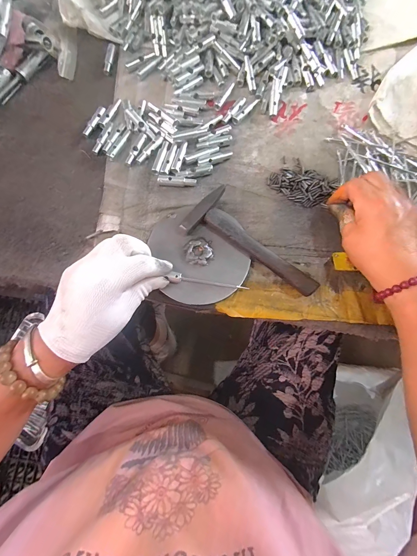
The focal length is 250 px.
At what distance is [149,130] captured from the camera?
35.9 cm

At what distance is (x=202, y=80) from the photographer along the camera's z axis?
0.39 meters

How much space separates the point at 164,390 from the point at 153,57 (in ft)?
1.83

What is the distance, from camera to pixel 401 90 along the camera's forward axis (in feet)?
1.30

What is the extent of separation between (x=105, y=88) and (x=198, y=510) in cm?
54.3

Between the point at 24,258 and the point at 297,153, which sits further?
the point at 297,153

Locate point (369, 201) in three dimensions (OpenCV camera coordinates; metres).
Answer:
(0.173, -0.082, 0.274)

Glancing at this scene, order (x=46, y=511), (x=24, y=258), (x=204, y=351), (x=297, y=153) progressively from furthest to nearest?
(x=204, y=351), (x=297, y=153), (x=24, y=258), (x=46, y=511)

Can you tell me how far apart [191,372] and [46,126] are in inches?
28.39

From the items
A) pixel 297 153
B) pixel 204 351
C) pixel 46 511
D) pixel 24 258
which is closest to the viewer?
pixel 46 511

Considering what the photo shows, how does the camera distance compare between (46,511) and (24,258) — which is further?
(24,258)

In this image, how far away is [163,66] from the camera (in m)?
0.40

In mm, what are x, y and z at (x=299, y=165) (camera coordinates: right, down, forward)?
(130, -160, 363)

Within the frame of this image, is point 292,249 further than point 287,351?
No

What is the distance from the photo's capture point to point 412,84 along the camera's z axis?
1.321 ft

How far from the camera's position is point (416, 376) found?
0.847ft

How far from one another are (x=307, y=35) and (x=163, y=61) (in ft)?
0.72

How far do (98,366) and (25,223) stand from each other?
9.31 inches

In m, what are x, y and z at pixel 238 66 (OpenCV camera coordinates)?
(0.046, -0.327, 0.394)

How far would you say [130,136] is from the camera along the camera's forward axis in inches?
14.15

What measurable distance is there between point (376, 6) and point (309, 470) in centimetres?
76.9

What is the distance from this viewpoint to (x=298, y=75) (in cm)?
39.4

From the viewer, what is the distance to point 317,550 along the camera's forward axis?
209 millimetres
